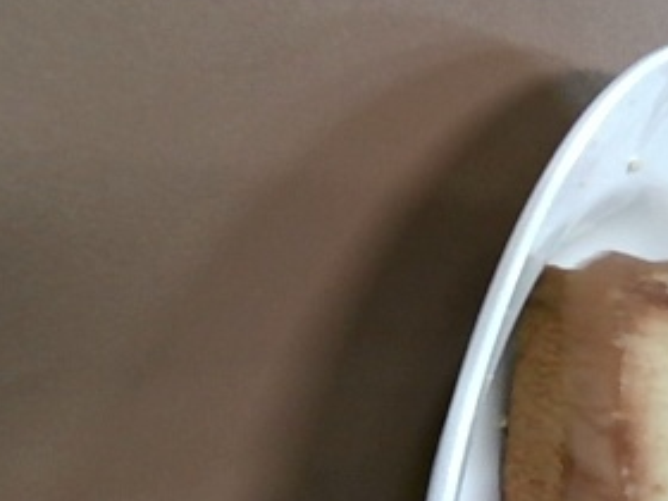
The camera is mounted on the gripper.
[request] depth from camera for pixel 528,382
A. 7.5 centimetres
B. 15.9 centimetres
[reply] B
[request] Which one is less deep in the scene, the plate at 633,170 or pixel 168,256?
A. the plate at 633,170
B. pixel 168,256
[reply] B
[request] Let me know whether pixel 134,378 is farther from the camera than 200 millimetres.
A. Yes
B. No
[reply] B
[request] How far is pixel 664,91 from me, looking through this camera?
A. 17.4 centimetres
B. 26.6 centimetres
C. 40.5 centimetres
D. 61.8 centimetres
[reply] A
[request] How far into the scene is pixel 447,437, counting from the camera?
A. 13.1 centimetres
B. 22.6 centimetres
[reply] A
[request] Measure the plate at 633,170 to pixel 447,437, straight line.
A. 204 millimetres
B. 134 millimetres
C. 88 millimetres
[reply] C
